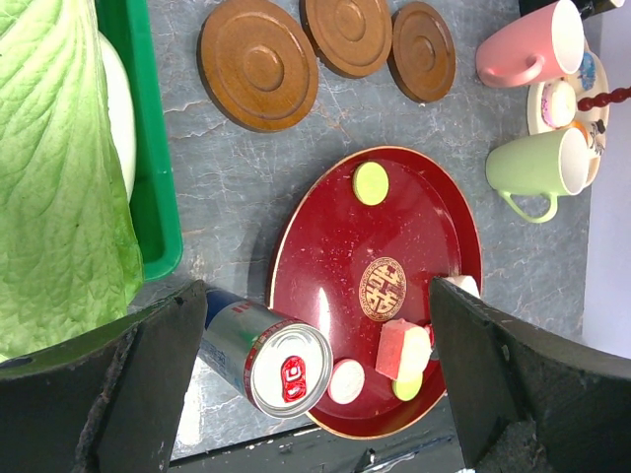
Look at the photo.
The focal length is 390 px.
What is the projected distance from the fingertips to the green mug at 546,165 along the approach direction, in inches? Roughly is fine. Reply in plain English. The gripper's remaining advance to be level with the green mug at 546,165 is 11 inches.
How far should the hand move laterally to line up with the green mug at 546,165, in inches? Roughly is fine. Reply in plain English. Compared with the fingertips, the green mug at 546,165 sits off to the side by 11 inches to the right.
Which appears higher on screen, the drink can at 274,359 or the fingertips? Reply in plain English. The fingertips are higher in the picture.
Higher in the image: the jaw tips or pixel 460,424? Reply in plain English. In the image, the jaw tips appear higher than pixel 460,424.
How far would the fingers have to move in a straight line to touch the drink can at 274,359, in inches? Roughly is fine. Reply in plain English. Distance from the claw tips to the drink can at 274,359 is estimated at 3 inches.
